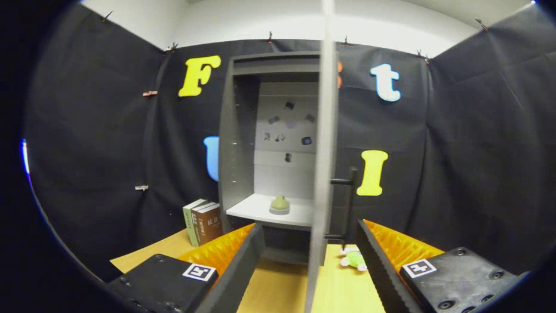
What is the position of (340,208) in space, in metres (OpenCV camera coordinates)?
(0.356, 0.359, 1.072)

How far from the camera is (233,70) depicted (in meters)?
0.638

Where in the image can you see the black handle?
(350, 205)

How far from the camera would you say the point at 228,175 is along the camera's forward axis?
70.4cm

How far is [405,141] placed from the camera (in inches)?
37.91

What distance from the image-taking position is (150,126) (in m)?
1.116

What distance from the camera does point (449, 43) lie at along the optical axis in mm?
806

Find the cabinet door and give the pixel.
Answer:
(322, 169)

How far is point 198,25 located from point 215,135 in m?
1.083

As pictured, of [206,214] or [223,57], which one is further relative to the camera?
[223,57]

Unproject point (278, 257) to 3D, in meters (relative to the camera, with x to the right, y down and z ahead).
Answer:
(-0.017, 0.442, 0.660)

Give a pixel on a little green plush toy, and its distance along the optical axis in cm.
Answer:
(353, 258), 65.9 cm

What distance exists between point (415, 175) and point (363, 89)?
68.5 cm

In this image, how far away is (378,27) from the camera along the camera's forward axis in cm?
93.3

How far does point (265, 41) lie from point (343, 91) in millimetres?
612

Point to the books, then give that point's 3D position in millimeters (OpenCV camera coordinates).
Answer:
(202, 222), at (-338, 332, 773)

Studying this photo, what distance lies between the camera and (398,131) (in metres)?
0.967

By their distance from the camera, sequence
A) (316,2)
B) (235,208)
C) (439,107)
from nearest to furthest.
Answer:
(235,208), (439,107), (316,2)

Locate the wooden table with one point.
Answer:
[282,301]

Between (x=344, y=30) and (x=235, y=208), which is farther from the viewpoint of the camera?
(x=344, y=30)

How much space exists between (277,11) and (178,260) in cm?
156.0

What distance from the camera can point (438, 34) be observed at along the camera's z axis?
0.819 metres
